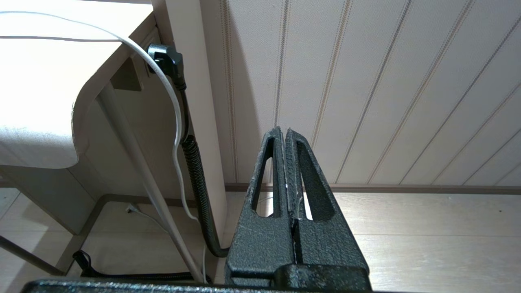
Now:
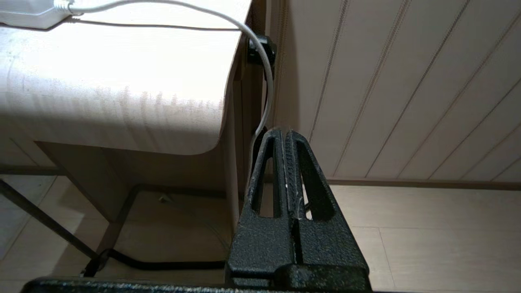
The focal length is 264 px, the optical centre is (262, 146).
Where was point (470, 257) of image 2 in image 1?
[441, 264]
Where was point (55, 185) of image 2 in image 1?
[20, 197]
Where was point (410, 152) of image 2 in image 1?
[377, 158]
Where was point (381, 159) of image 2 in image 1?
[349, 165]
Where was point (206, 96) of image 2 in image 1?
[52, 111]
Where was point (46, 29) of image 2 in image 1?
out of view
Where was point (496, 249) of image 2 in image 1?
[468, 254]
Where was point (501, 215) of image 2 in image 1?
[474, 219]
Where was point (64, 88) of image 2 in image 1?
out of view
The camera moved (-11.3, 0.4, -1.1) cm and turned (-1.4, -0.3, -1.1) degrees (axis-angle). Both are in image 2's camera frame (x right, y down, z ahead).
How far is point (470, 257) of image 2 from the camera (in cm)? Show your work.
Match in image 1: (441, 264)
Lens distortion: small
Without the rotation = (441, 264) rotated by (1.4, 0.3, 1.1) degrees = (439, 260)
Parallax in x = 439 − 470 = -31 px
Pixels from centre = 439 − 262 = 177 px
Depth = (focal length × move right − pixels from centre × move ahead) ÷ parallax = (264 × (-11.3) − 177 × (-1.1)) ÷ (-31) = (-2983.2 − (-194.7)) ÷ (-31) = -2788.5 ÷ (-31) = 90.0 cm
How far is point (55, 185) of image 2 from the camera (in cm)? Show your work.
Match in image 1: (20, 197)
Lens distortion: small
Without the rotation = (20, 197) rotated by (1.4, 0.3, 1.1) degrees = (23, 186)
Parallax in x = 23 − 55 = -32 px
Pixels from centre = 23 − 262 = -239 px
Depth = (focal length × move right − pixels from centre × move ahead) ÷ parallax = (264 × (-11.3) − (-239) × (-1.1)) ÷ (-32) = (-2983.2 − 262.9) ÷ (-32) = -3246.1 ÷ (-32) = 101.4 cm
